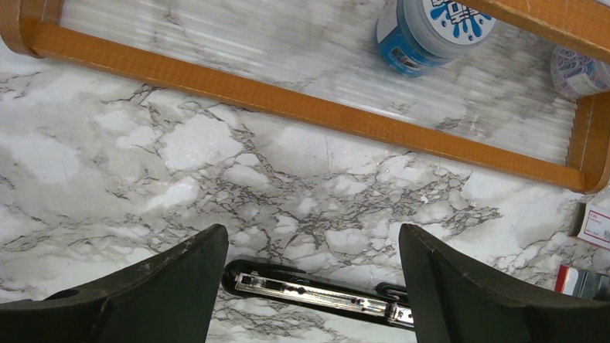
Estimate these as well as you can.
[INFO] end effector lateral offset to the box at (599, 227): 30.5 centimetres right
[INFO] viewer distance to the box at (599, 227): 36.6 centimetres
